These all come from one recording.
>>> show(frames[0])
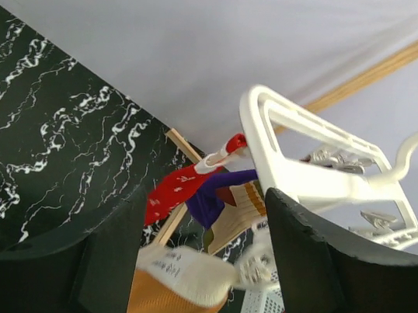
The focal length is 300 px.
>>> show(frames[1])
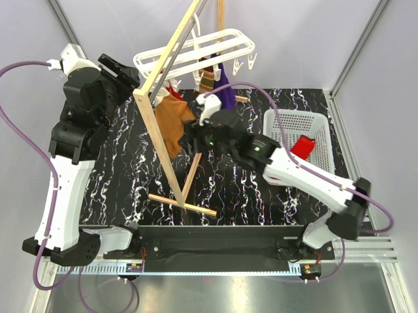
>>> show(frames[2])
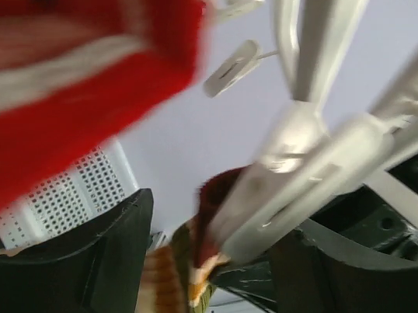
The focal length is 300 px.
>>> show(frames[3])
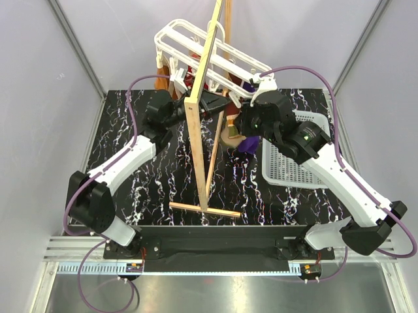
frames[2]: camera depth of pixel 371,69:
0.650 m
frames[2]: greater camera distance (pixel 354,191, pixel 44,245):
Pixel 354,191
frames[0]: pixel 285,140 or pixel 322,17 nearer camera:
Pixel 322,17
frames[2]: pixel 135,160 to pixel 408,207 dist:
0.684 m
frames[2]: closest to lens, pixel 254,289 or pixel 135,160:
Pixel 254,289
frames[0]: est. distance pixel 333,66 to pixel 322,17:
0.099 m
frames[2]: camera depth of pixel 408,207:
0.201 m
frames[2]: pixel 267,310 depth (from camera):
0.200 m
